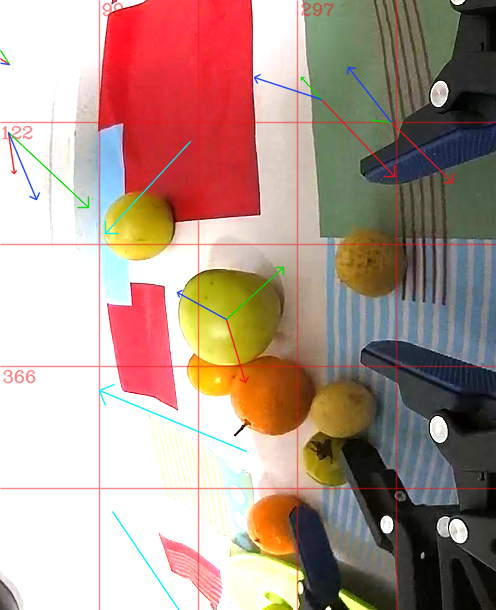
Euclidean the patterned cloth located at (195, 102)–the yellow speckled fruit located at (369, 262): 6.4 in.
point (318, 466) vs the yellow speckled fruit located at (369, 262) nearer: The yellow speckled fruit located at (369, 262).
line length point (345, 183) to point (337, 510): 7.0 in.
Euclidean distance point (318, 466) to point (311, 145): 5.9 in.
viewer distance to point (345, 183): 5.8 in.
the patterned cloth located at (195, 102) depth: 8.2 in.
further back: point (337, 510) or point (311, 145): Point (337, 510).
